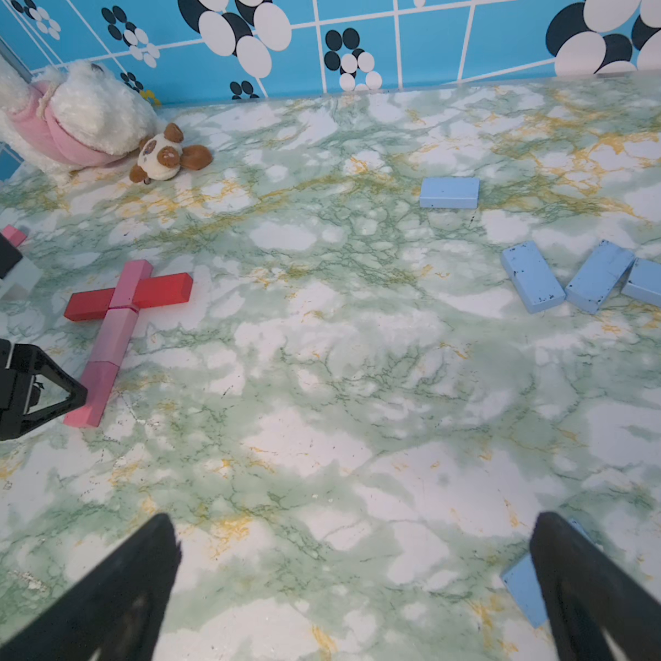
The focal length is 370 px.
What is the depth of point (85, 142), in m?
0.492
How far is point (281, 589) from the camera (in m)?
0.265
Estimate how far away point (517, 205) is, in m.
0.382
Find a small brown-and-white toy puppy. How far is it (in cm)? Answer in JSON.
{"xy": [167, 152], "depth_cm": 49.7}
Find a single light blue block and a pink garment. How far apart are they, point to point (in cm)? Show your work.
Single light blue block: at (450, 193), depth ≈ 38.8 cm
Pink garment: at (54, 138), depth ≈ 48.9 cm
Offset in the image plane ≈ 50.8 cm
Depth offset = 48.9 - 38.8 = 10.1 cm
Total distance = √(offset in the image plane² + depth offset²) = √(50.8² + 10.1²) = 51.8 cm
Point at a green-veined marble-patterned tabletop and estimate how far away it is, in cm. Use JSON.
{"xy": [368, 412], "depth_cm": 31.2}
